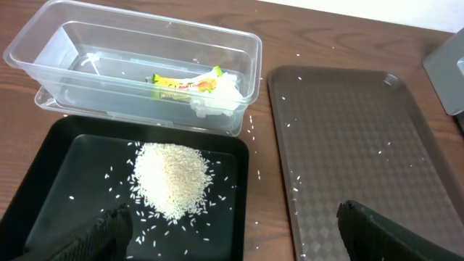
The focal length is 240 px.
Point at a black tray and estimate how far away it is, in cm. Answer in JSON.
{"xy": [84, 148], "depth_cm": 34.3}
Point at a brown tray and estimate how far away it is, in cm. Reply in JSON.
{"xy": [361, 156], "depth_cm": 40.2}
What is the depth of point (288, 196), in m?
0.347
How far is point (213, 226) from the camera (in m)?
0.317
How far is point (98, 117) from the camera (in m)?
0.337
